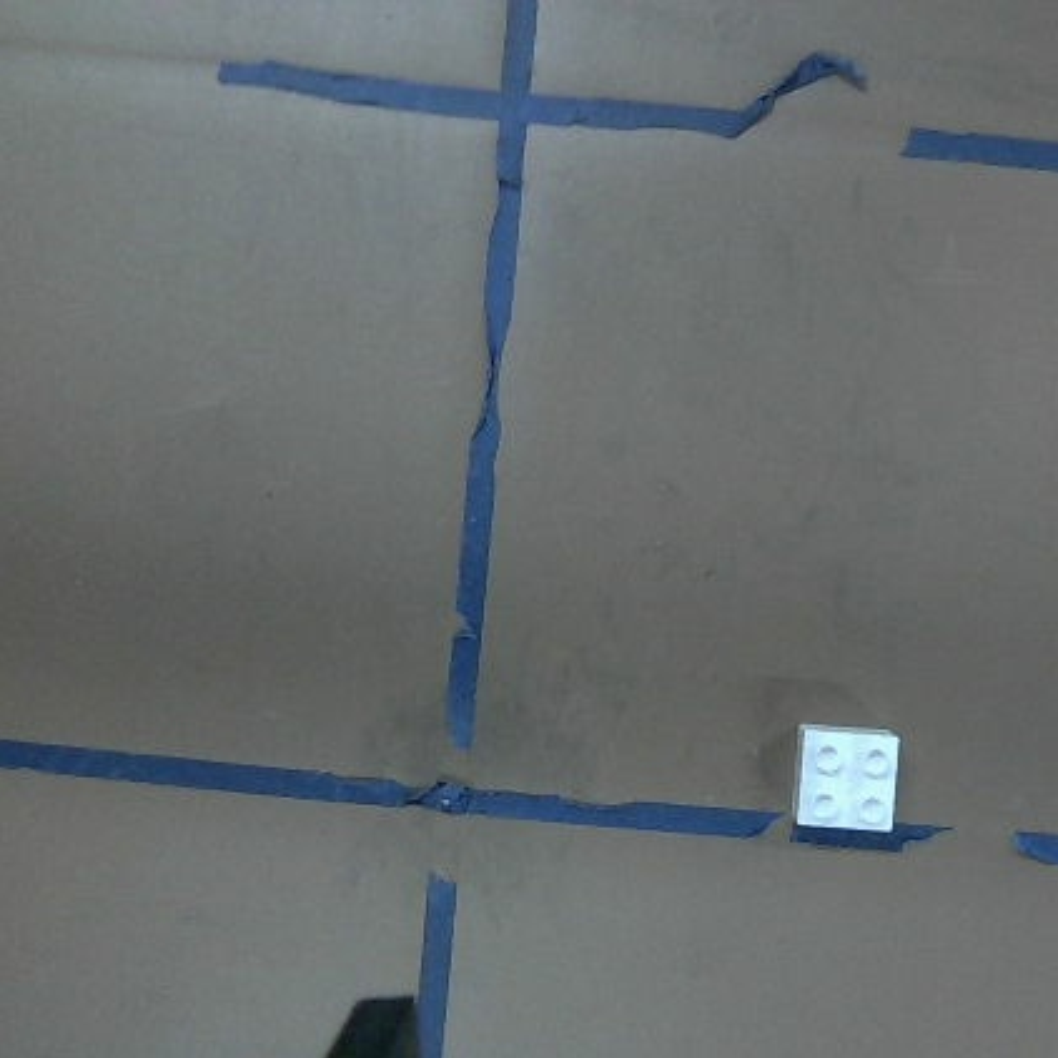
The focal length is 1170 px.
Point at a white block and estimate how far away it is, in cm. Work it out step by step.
Pixel: (846, 763)
Opposite edges: (797, 775), (895, 781)
Span in the image = √((895 - 797)² + (781 - 775)²) = 98 px
True span ≈ 3.2 cm
Depth = focal length × true span / span in the image = 1170 × 3.2 / 98 = 38.2 cm
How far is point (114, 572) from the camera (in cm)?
40.6
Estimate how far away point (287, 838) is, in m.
0.409
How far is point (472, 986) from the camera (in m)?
0.411
